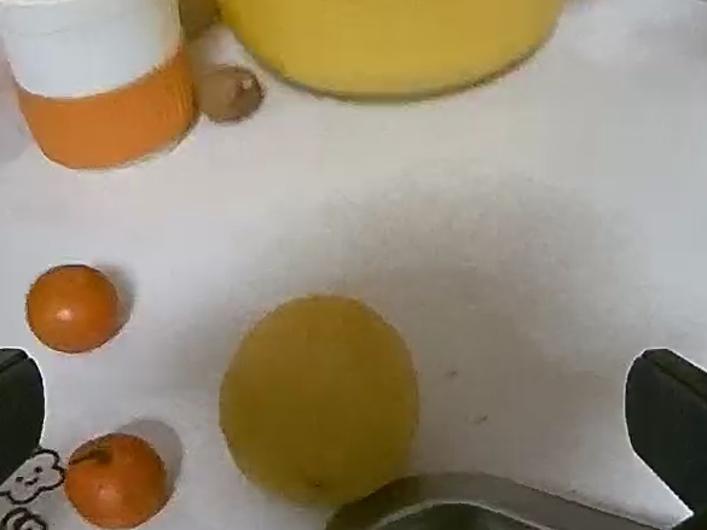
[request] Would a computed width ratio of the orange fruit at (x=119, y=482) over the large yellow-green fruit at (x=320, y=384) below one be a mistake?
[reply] No.
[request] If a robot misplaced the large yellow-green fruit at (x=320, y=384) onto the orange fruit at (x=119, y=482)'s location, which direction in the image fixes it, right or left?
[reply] Right.
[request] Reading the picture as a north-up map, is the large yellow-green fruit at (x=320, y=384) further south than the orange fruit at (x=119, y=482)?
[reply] No.
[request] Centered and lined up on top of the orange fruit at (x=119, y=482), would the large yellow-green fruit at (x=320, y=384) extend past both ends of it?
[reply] Yes.
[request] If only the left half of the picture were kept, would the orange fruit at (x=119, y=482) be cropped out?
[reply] No.
